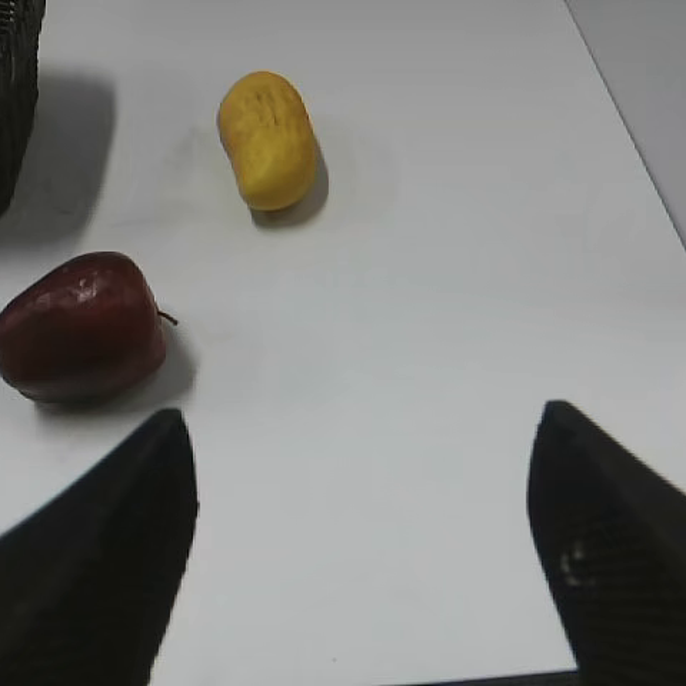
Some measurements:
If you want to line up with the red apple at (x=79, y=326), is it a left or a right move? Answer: Left.
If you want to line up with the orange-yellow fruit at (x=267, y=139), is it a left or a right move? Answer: Left.
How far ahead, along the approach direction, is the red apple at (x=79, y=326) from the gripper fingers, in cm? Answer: ~22.0 centimetres.
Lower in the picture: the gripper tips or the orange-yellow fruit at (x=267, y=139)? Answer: The gripper tips.
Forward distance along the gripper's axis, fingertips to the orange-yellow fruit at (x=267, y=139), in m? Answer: ~0.372 metres.
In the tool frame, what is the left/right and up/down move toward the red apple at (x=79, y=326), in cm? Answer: Left 13.9 centimetres, down 7.6 centimetres.
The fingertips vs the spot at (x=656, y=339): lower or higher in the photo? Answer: Lower.
